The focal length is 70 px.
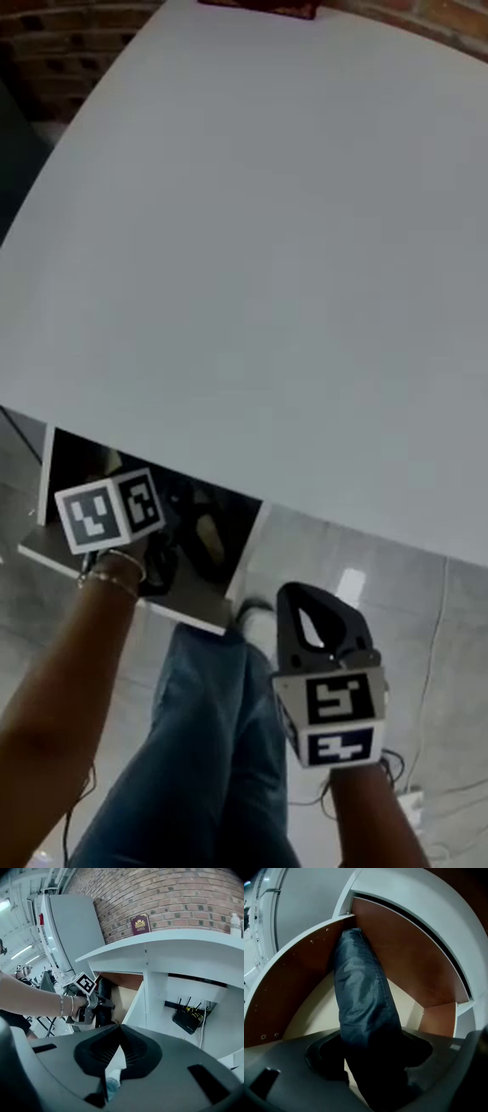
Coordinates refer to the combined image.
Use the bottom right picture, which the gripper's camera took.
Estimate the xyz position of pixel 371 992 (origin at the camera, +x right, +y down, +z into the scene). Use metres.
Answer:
(0.007, 0.003, 0.095)

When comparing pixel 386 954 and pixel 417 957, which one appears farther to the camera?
pixel 386 954

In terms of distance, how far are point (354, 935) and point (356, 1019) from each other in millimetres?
149

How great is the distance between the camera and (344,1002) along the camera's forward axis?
0.100m

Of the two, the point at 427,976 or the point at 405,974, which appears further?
the point at 405,974

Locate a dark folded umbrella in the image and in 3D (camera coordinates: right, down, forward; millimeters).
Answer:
[359, 992], at (-8, 4, 96)

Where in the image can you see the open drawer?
(300,977)

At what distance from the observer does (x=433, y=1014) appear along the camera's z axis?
136 millimetres

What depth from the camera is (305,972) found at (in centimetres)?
9.8

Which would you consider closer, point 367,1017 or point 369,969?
point 367,1017

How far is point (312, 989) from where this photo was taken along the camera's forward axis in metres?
0.139

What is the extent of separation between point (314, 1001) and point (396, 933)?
0.636 feet

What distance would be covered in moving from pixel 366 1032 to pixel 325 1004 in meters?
0.103

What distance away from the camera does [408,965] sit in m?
0.120

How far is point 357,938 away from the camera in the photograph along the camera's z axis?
12.2cm

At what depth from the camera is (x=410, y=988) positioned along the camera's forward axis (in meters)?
0.160

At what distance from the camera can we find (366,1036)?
0.246 ft

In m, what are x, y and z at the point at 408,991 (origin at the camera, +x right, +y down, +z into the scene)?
(0.112, 0.004, 0.172)

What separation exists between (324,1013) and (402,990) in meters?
0.193
